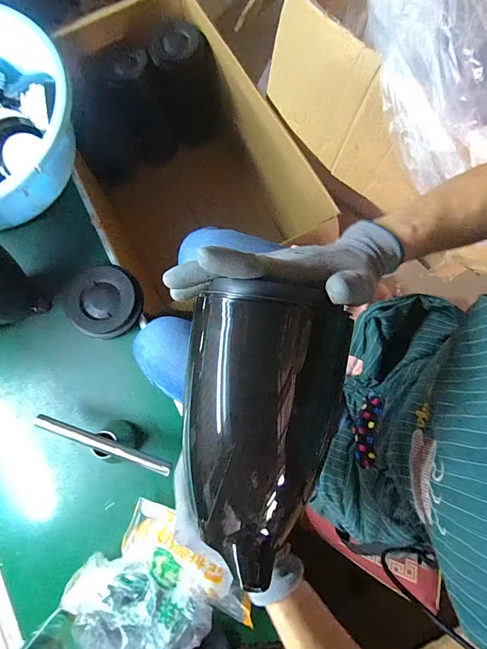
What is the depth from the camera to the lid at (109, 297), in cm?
57.3
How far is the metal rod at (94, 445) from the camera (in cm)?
48.9
